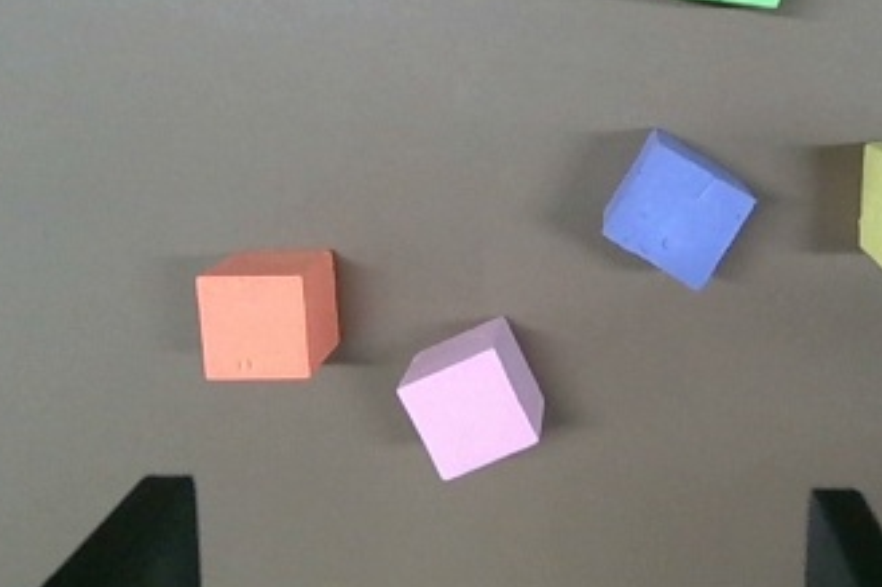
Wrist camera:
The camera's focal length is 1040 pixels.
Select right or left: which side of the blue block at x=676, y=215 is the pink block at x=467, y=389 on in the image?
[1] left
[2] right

[1]

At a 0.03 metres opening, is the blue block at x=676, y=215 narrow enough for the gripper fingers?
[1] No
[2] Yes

[1]

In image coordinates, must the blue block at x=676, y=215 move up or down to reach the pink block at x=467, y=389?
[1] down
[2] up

[1]

